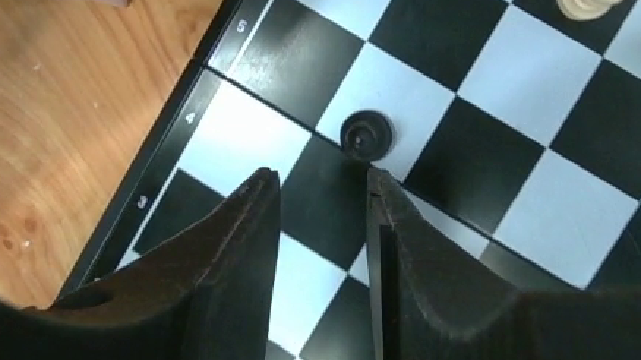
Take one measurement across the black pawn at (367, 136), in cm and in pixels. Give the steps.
Real span ~ 1.5 cm
Edges: (341, 136), (392, 136)
Span in the image = 392 - 341 = 51 px
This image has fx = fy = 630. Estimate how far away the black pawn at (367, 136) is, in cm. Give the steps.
Depth = focal length * real span / span in the image = 630 * 1.5 / 51 = 18.5 cm
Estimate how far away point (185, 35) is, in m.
0.217
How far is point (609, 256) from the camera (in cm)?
18.8
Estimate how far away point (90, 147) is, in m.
0.222
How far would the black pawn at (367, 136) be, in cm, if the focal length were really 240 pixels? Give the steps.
Depth = focal length * real span / span in the image = 240 * 1.5 / 51 = 7.1 cm
